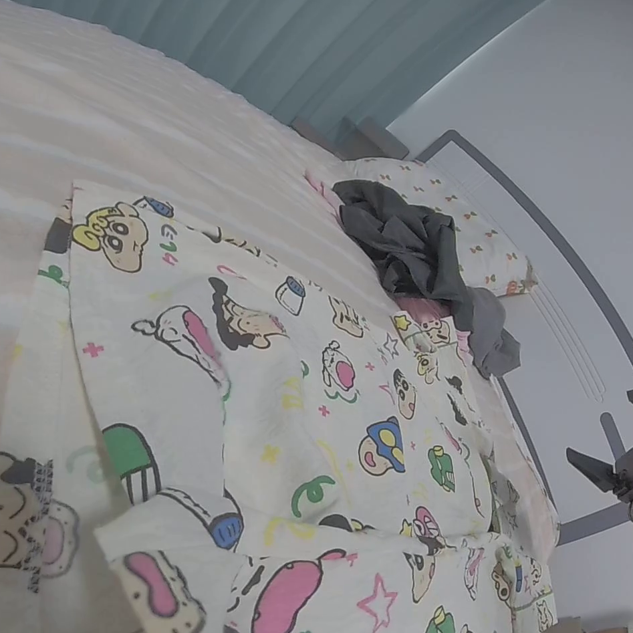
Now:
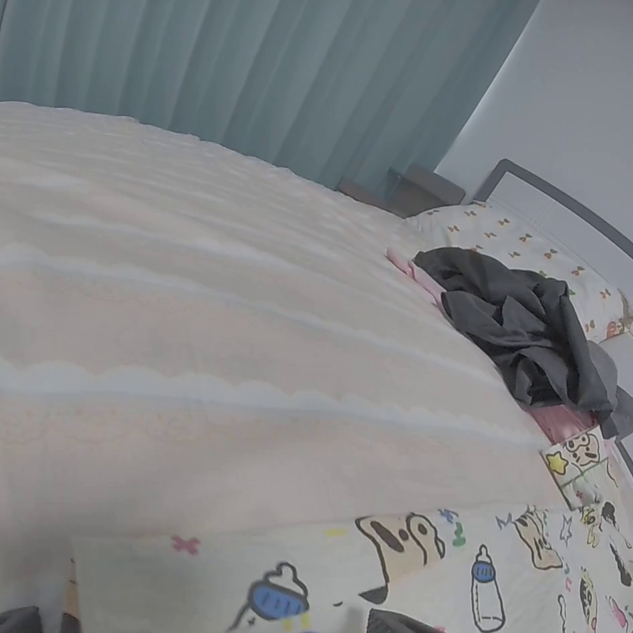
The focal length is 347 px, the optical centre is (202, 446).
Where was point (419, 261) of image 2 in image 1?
[335, 187]
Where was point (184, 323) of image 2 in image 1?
[128, 153]
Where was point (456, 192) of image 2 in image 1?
[400, 150]
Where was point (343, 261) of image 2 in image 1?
[257, 162]
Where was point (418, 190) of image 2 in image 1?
[366, 141]
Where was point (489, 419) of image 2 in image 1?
[344, 275]
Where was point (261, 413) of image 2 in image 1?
[164, 196]
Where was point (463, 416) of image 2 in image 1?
[317, 260]
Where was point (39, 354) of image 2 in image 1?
[47, 144]
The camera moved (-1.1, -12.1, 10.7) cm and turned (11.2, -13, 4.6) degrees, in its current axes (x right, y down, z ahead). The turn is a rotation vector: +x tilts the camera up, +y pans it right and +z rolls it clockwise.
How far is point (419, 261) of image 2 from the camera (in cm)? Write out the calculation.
In image 1: (335, 187)
Lens distortion: too large to triangulate
Depth ~ 51.8 cm
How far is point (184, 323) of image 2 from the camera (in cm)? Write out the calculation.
In image 1: (128, 153)
Lens distortion: too large to triangulate
Depth ~ 16.2 cm
